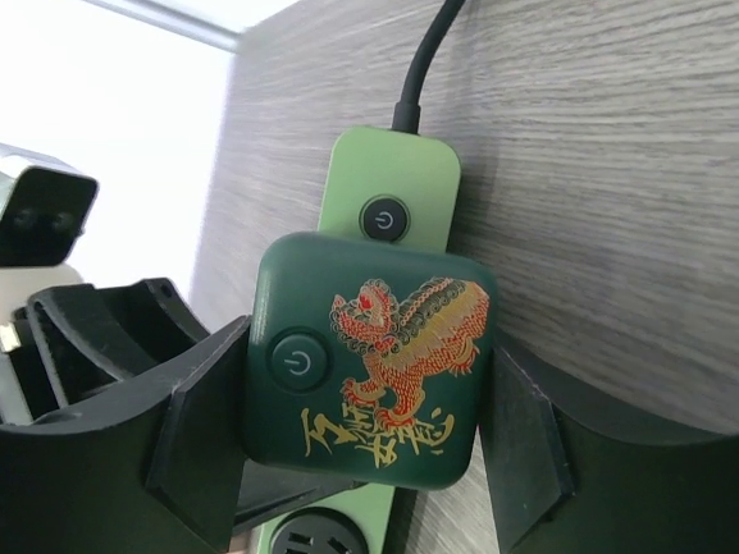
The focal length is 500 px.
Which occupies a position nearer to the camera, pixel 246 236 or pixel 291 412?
pixel 291 412

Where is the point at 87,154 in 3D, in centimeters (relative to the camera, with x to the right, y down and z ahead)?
(-31.6, -13.8, 56.0)

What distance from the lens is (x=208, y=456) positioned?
0.101 meters

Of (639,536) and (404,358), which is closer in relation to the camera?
(639,536)

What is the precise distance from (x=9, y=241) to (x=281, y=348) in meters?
0.142

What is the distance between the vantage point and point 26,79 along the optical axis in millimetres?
516

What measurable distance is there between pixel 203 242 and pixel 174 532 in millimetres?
524

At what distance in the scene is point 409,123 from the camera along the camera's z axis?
0.598 feet

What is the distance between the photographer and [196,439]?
0.308 feet

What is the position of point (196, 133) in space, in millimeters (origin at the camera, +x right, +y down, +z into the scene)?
(-208, -172, 601)

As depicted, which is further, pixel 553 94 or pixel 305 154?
pixel 305 154

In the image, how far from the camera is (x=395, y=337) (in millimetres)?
112

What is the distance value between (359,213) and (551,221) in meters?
0.061

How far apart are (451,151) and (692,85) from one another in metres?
0.071

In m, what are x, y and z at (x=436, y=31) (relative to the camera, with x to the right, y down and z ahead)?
(0.026, -0.095, 0.191)

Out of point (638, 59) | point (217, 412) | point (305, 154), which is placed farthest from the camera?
point (305, 154)

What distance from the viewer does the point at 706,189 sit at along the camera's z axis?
11.5 cm

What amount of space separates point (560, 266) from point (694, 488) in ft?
0.343

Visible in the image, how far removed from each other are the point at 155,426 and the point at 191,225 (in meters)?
0.590

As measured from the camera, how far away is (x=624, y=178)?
0.133 meters

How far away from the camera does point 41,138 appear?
537 millimetres

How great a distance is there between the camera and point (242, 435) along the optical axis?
0.393 ft

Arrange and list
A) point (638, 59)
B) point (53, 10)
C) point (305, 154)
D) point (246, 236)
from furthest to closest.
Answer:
point (53, 10) > point (246, 236) > point (305, 154) > point (638, 59)
